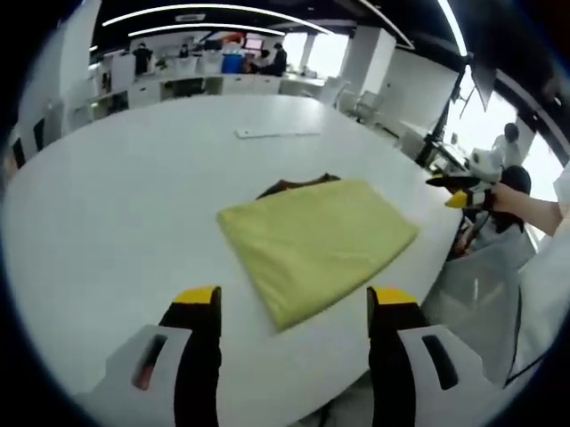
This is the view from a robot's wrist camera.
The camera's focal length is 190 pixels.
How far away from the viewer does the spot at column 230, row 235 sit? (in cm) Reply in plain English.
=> Roughly 26.2 cm.
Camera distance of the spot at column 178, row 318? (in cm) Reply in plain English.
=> Maybe 6.6 cm.
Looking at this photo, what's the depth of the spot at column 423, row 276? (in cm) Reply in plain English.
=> Around 28.2 cm.
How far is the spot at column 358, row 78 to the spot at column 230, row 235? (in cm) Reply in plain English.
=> 464.4 cm
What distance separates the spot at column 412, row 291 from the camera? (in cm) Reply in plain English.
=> The depth is 25.6 cm.
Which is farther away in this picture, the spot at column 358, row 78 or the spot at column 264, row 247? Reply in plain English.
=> The farther one is the spot at column 358, row 78.
